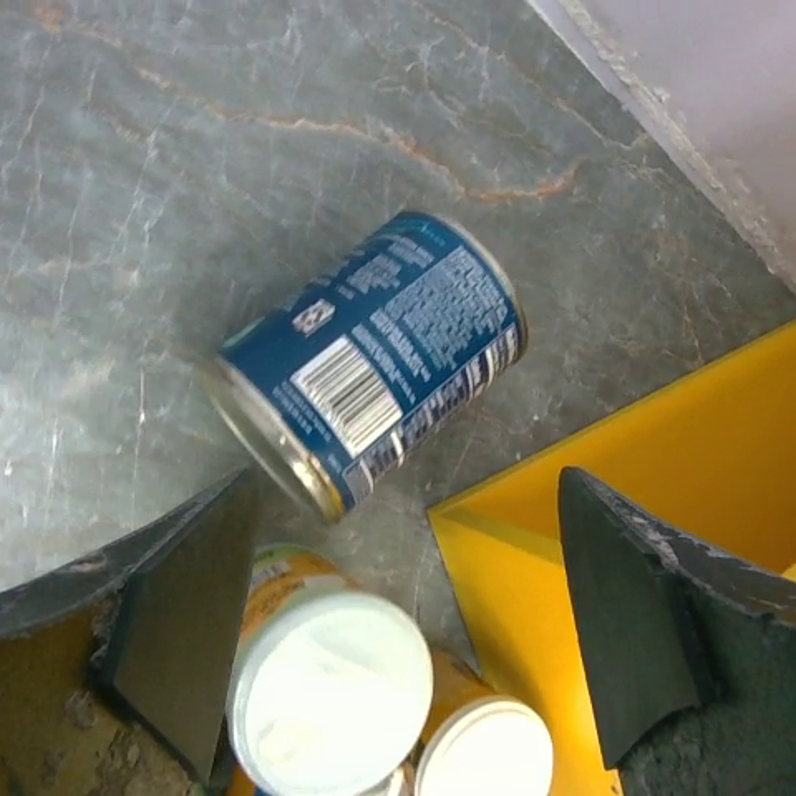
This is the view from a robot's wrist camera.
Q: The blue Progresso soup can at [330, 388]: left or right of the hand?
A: That's left.
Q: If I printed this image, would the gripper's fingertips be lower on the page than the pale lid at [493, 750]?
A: No.
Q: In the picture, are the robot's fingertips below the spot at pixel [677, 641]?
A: No.
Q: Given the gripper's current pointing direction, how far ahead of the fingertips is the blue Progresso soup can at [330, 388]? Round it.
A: About 7 cm, forward only.
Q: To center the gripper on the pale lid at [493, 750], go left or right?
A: Right, that's it.
